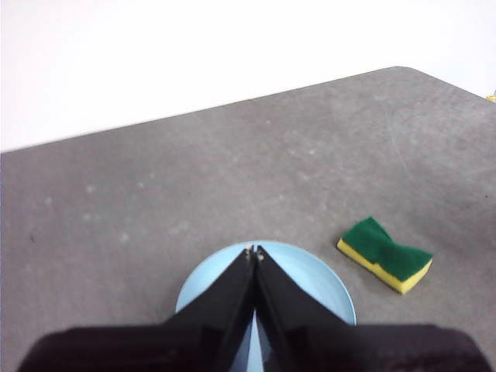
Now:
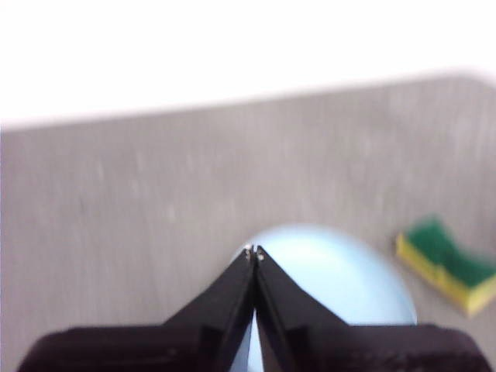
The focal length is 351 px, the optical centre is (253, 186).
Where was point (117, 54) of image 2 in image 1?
[57, 74]
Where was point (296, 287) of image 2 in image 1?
on the gripper
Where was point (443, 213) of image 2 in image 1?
[379, 214]
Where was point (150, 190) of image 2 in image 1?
[101, 214]
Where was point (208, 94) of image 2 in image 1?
[155, 107]
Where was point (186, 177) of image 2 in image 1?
[137, 198]
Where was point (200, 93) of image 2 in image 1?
[147, 107]
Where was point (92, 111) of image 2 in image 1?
[35, 133]
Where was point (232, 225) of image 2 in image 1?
[186, 243]
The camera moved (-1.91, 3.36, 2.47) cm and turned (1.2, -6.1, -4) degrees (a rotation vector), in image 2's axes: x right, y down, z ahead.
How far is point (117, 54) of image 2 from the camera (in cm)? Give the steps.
Match in image 1: (57, 74)
Lens distortion: small
Corrected for the turn = (57, 74) rotated by (-1.2, 6.1, 4) degrees = (112, 76)
Disparity in y = 76 - 54 = 22 px
Pixels from centre = 76 - 186 = -110 px
Depth = (focal length * move down - pixels from centre * move ahead) / disparity = (351 * 3.36 - (-110) * 2.47) / 22 = (1179.36 - (-271.7)) / 22 = 1451.06 / 22 = 66.0 cm
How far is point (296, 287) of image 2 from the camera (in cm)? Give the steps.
Match in image 1: it moves with the camera, so can't triangulate
Depth by eye ≈ 9.8 cm
